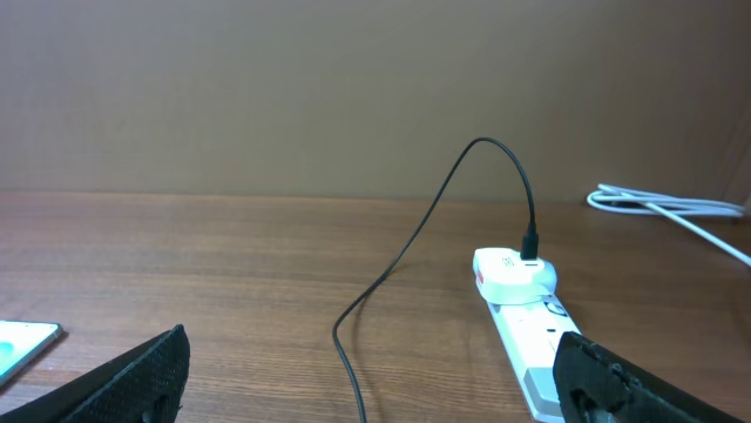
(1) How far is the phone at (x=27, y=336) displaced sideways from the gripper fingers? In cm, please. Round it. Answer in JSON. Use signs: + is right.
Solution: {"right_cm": -32}
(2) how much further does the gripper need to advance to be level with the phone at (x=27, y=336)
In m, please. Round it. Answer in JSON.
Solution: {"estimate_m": 0.19}
